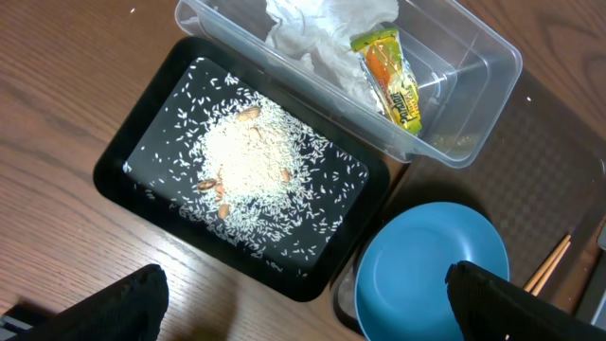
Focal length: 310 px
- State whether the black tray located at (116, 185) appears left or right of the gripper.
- From what I can see, left.
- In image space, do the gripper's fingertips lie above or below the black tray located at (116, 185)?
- In the picture, the gripper's fingertips are below the black tray located at (116, 185).
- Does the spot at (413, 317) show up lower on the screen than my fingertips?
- Yes.
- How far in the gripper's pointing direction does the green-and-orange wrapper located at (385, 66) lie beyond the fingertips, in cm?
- Something like 28.4 centimeters.
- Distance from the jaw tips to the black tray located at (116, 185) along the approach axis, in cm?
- 22.3 centimeters in the pointing direction.
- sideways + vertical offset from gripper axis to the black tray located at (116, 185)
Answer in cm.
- Move 20.7 centimeters left and 8.9 centimeters down.
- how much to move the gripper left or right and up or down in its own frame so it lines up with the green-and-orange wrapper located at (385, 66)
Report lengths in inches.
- Go 3.5 inches right and 1.1 inches up.
